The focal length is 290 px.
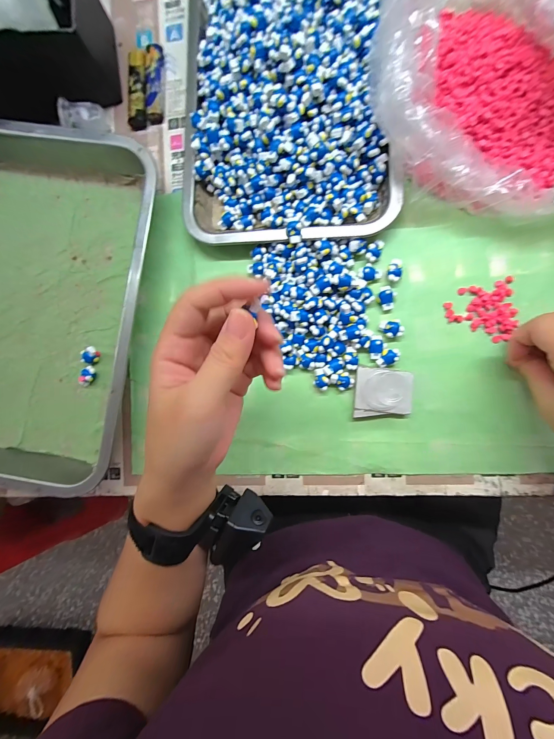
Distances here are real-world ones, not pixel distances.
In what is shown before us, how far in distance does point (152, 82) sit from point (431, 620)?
20.49 inches

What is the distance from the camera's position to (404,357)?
0.28 meters

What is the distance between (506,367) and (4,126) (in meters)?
0.52

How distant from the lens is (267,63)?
259mm

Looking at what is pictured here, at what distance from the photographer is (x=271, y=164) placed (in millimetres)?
279

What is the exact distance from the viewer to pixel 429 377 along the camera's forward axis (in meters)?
0.28

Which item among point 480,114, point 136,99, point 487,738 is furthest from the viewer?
point 136,99

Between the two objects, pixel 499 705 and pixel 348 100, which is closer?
pixel 499 705

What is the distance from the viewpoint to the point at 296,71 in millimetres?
258

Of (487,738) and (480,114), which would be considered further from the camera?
(480,114)

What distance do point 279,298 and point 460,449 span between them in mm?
219

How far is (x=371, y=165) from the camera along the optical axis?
0.895 ft

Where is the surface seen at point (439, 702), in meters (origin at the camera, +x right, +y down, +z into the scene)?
(0.074, 0.152, 0.132)

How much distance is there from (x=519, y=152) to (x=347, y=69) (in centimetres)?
16.6

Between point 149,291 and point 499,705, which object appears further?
point 149,291

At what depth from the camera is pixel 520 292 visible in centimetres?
26.7

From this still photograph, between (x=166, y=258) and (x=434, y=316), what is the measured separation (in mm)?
276

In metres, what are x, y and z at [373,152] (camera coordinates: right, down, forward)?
(0.088, -0.200, 0.267)

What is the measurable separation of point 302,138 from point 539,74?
0.20 meters

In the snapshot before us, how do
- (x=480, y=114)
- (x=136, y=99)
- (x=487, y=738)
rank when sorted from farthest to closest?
1. (x=136, y=99)
2. (x=480, y=114)
3. (x=487, y=738)

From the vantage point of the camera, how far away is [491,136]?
9.99 inches

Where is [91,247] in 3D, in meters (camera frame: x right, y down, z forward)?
(-0.208, -0.136, 0.324)

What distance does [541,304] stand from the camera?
0.863 feet
